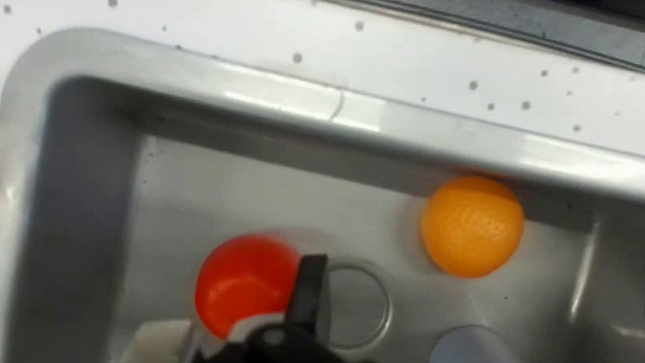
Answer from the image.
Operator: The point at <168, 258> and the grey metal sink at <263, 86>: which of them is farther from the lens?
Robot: point at <168, 258>
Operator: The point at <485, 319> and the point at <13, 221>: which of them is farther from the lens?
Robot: point at <485, 319>
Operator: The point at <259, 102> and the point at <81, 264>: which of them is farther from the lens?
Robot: point at <81, 264>
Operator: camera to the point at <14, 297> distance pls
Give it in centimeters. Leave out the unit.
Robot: 21.6
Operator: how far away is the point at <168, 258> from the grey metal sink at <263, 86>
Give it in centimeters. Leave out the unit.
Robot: 11.1
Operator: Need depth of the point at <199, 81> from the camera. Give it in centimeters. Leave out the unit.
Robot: 19.9
